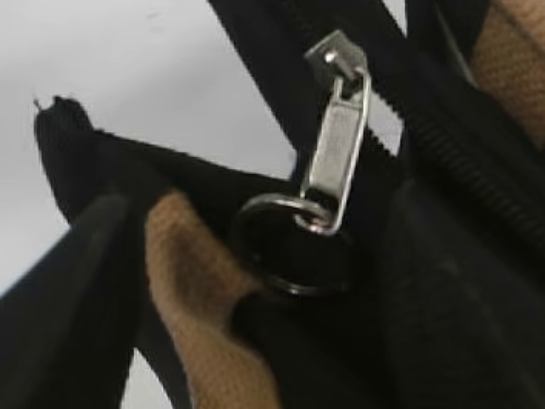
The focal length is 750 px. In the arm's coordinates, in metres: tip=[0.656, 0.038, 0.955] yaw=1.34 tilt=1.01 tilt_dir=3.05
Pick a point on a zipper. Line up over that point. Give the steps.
Zipper: at (333, 149)
Going straight down, the gripper lands at: (267, 262)
Gap right in the picture ≈ 0.013 m
Gap up in the picture ≈ 0.014 m
Picture right, in the arm's axes = (cos(yaw), sin(yaw)) = (cos(1.34), sin(1.34)) = (0.229, 0.973)
Picture up, in the arm's axes = (-sin(yaw), cos(yaw)) = (-0.973, 0.229)
Move = gap right × picture right + gap up × picture up = 0.013 × (0.229, 0.973) + 0.014 × (-0.973, 0.229) = (-0.011, 0.016) m
Goal = tip + move = (0.656, 0.038) + (-0.011, 0.016) = (0.645, 0.054) m
Length of the move = √((-0.011)² + 0.016²) = 0.019 m
Lined up before moving (within 0.02 m)? 0.019 < 0.02, so yes
